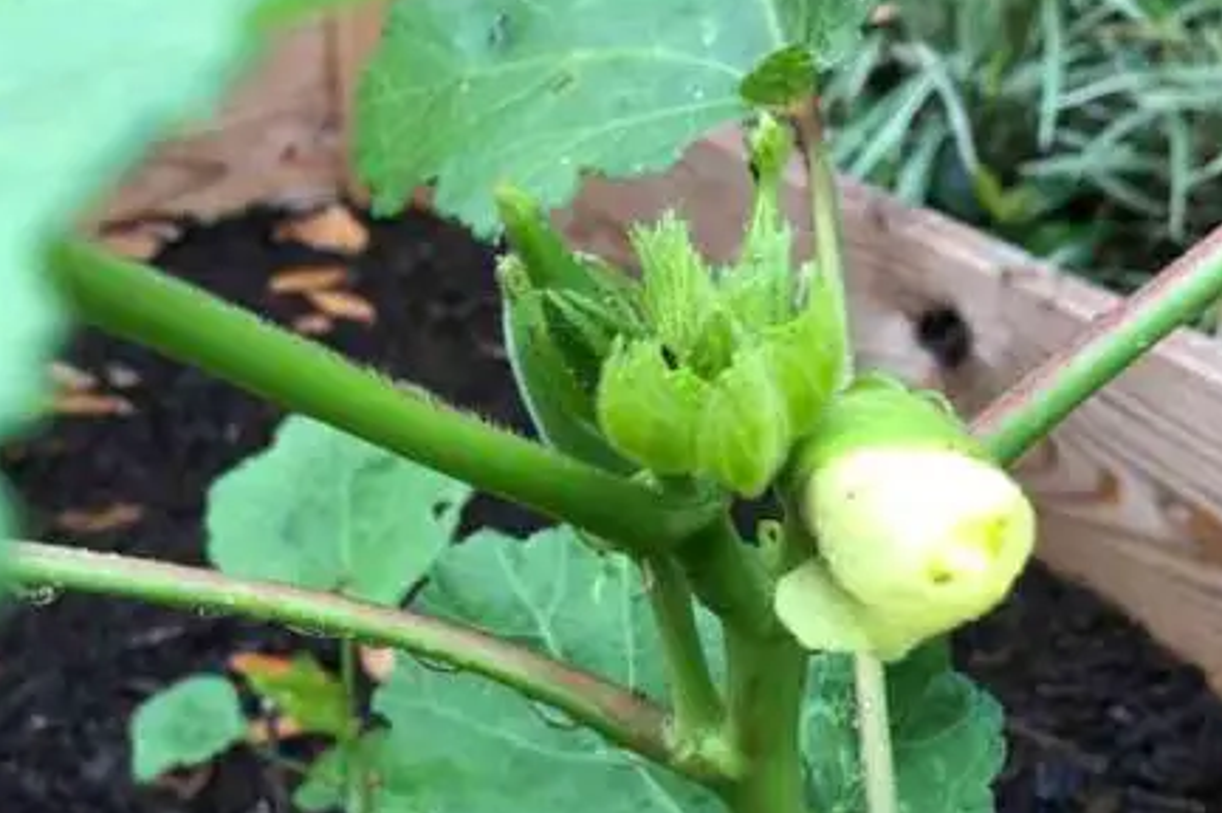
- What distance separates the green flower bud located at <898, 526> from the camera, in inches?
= 19.1
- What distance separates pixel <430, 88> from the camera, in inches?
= 28.0
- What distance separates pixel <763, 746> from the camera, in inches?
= 23.5
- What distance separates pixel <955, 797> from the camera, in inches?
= 28.7
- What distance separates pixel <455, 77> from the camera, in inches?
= 28.0
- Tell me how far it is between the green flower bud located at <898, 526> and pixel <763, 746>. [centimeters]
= 11.5
